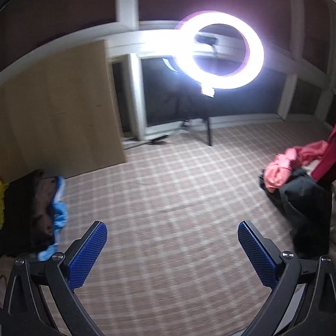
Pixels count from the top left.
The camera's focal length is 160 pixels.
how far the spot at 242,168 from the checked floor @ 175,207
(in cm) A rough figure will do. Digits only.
26
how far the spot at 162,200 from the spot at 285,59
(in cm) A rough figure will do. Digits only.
89
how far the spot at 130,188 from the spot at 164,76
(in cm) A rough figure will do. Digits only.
41
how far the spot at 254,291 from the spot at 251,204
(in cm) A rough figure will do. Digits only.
23
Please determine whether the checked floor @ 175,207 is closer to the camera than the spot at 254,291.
no
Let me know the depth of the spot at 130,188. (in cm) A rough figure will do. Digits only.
44
